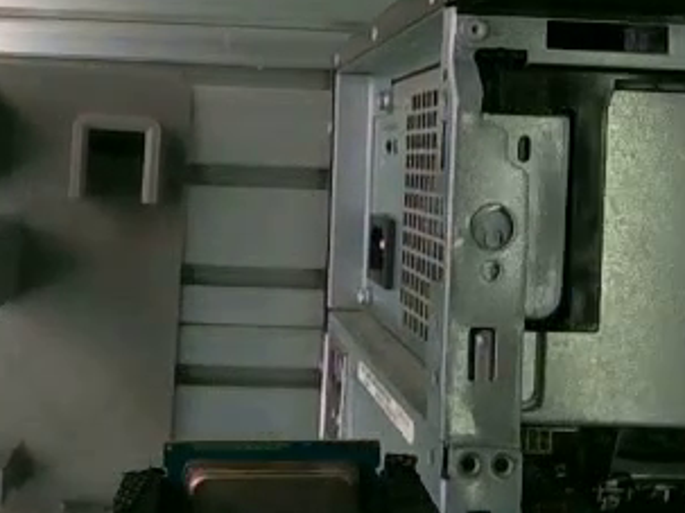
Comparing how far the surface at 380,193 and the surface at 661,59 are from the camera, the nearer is the surface at 661,59.
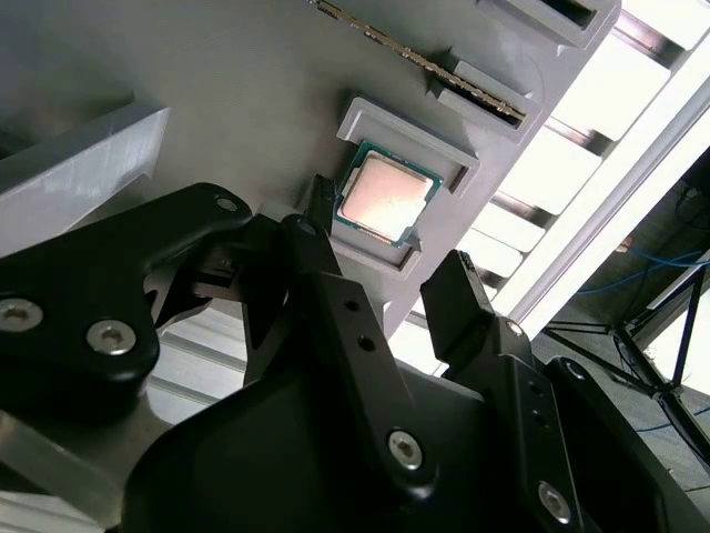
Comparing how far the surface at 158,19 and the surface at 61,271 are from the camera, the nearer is the surface at 61,271.
